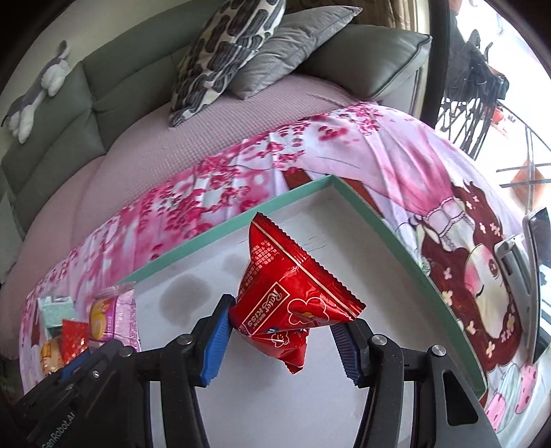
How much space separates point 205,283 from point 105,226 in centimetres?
25.1

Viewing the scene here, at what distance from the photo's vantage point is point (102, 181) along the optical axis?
0.347m

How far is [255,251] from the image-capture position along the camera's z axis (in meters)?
0.107

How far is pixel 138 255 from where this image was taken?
0.213m

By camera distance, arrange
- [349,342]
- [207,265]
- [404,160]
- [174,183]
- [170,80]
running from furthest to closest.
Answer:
[170,80] → [174,183] → [404,160] → [207,265] → [349,342]

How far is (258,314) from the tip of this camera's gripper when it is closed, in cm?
3.7

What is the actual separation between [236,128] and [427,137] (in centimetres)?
31.2

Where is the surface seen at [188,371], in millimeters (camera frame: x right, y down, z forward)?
(-32, 46, 61)

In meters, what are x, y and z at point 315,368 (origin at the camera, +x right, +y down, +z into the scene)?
(0.026, 0.088, 0.130)

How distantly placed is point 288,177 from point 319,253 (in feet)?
0.338

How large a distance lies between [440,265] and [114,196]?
0.491 meters

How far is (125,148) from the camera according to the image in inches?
15.70

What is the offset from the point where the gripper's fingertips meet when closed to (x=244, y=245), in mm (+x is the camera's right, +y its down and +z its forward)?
(-33, -35, 65)

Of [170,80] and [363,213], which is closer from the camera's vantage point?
[363,213]

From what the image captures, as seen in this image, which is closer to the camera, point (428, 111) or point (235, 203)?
point (235, 203)

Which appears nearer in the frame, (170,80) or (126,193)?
(126,193)

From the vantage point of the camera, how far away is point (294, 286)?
0.310 ft

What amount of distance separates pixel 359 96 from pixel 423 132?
0.588 feet

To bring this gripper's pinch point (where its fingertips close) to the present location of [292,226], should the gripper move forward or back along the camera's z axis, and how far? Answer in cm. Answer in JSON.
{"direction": "forward", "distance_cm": 6.6}

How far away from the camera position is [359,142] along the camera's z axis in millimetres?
247

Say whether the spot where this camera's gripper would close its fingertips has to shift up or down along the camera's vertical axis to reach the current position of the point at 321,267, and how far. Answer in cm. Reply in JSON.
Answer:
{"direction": "up", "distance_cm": 2.5}

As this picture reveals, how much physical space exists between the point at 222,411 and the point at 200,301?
9.7 centimetres

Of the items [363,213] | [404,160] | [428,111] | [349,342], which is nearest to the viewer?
[349,342]

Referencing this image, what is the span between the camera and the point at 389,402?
0.139 feet

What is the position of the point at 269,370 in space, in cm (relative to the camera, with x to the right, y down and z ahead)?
(-0.7, 9.3, 13.4)

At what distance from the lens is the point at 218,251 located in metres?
0.190

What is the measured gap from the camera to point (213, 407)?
4.80 inches
